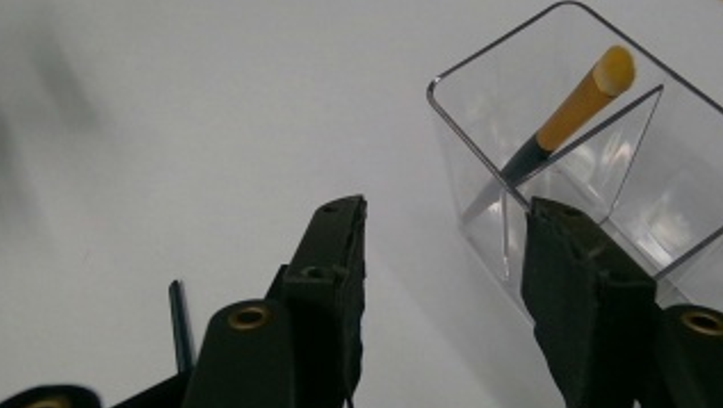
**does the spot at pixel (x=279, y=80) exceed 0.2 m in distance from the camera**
Yes

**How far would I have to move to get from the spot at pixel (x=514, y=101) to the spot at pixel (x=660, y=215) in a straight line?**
0.079 m

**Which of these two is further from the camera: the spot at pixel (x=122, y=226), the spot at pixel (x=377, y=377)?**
The spot at pixel (x=122, y=226)

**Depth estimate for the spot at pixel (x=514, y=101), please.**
0.175 m

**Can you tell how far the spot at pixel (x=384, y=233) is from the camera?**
0.252 m

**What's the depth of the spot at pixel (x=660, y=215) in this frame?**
0.191 m

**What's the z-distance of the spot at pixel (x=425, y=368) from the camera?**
0.217 m

